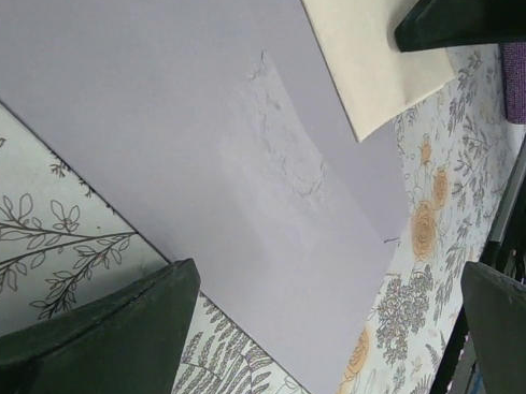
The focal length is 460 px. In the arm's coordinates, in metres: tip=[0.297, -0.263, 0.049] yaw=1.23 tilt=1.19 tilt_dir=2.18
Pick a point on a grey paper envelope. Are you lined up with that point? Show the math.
Grey paper envelope: pixel (108, 38)
Going straight down, the gripper lands at: (235, 263)
Error right in the image ≈ -0.051 m
Error up in the image ≈ 0.068 m
Image right, in the arm's axes = (cos(yaw), sin(yaw)) = (cos(1.23), sin(1.23)) = (0.334, 0.942)
Image up, in the arm's axes = (-sin(yaw), cos(yaw)) = (-0.942, 0.334)
Move = error right · image right + error up · image up = -0.051 · (0.334, 0.942) + 0.068 · (-0.942, 0.334) = (-0.081, -0.025) m
Target = tip + move = (0.297, -0.263) + (-0.081, -0.025) = (0.216, -0.288) m
Distance to move = √((-0.081)² + (-0.025)²) = 0.085 m
Lined up (within 0.02 m)? 0.085 ≥ 0.02, so no
